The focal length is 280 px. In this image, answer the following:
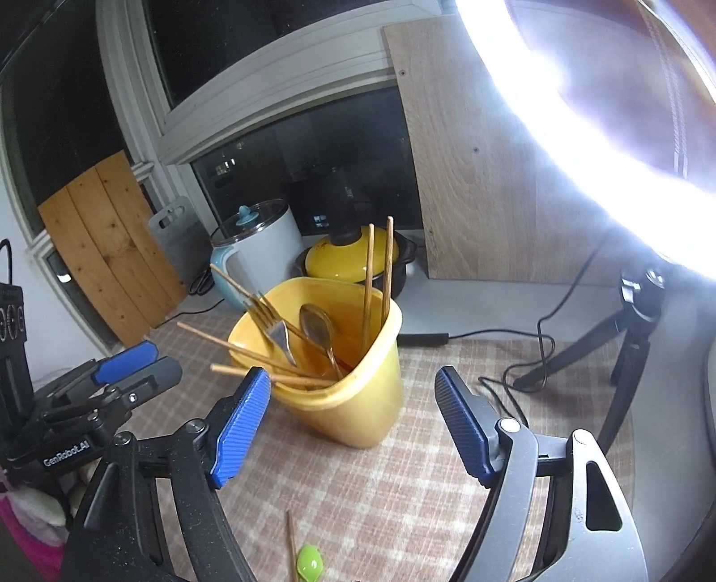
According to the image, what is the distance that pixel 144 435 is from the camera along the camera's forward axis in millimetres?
322

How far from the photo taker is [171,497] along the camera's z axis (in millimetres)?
236

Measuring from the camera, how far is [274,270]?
0.481 m

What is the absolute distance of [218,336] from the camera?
0.476 metres

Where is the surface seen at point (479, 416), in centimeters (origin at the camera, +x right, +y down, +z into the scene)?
(4.1, 3.9, 7.7)

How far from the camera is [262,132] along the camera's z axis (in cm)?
49.3

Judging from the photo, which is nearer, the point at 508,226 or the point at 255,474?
the point at 255,474

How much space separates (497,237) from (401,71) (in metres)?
0.274

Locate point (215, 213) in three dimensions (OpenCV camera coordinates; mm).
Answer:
(-399, -241, 704)

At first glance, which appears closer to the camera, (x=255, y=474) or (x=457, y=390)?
(x=457, y=390)

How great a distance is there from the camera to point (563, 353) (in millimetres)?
192

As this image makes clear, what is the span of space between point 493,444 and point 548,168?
37.1 cm

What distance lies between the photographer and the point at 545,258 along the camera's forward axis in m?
0.344

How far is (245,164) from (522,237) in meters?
0.594

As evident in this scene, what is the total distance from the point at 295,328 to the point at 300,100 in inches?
15.29

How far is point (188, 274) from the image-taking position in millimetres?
665

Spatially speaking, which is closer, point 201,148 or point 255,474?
point 255,474

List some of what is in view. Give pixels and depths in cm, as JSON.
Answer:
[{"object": "spoon", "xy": [319, 329], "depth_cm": 29.4}]
